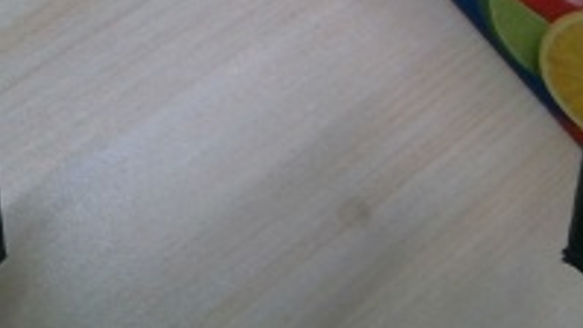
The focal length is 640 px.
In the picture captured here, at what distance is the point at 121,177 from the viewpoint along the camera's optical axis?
0.374 ft

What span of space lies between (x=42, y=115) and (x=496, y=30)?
9.5 cm

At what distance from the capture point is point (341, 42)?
0.13 meters

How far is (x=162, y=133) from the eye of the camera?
0.389 ft

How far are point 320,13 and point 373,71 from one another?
0.02m

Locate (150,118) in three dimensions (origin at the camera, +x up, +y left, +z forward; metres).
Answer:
(0.009, 0.027, 0.119)

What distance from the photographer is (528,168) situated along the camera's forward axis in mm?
136

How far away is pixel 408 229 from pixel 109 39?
6.8cm

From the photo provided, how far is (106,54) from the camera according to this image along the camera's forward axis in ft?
0.39

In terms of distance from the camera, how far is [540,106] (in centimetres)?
14.1

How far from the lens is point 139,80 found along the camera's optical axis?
120 mm

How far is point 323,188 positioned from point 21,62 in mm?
62

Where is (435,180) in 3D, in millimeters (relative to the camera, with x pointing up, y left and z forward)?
(-3, -28, 130)

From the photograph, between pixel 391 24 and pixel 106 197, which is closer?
pixel 106 197

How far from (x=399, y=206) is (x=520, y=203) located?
0.03 m

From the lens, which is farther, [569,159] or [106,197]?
[569,159]

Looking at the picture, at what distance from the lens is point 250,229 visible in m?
0.12

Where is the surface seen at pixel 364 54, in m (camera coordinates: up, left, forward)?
(0.023, -0.015, 0.135)

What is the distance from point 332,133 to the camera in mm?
127

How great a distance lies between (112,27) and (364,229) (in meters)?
0.06
